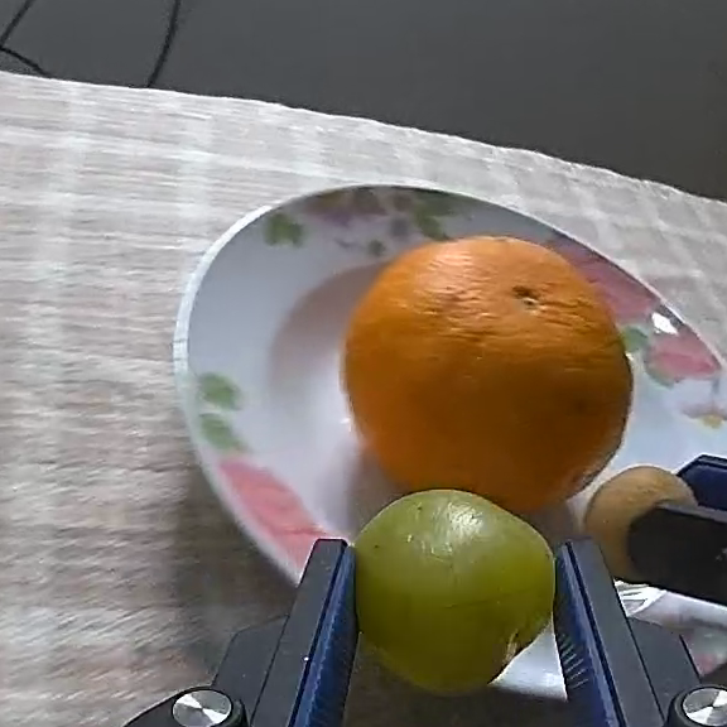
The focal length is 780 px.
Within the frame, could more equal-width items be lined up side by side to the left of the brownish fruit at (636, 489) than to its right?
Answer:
yes
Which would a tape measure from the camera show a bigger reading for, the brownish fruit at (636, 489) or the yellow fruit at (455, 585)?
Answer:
the brownish fruit
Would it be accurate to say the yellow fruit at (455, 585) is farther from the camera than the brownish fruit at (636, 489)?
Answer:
no
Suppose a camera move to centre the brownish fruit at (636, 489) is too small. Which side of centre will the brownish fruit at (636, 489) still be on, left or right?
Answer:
right
